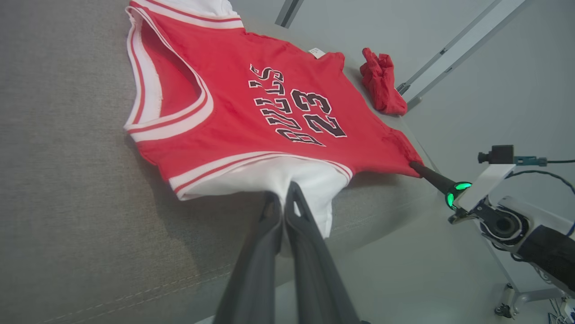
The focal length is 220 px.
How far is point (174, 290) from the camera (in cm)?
17.2
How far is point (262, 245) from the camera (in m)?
0.07
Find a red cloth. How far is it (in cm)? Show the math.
Location: (378, 81)
Edges: (369, 49), (391, 113)
Span in the image = √((391 − 369)² + (113 − 49)²) = 68 px
True span ≈ 16.0 cm
Depth = focal length × true span / span in the image = 220 × 16.0 / 68 = 51.8 cm
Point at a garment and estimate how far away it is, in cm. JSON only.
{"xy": [252, 119], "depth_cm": 24.5}
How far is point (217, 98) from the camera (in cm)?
24.2
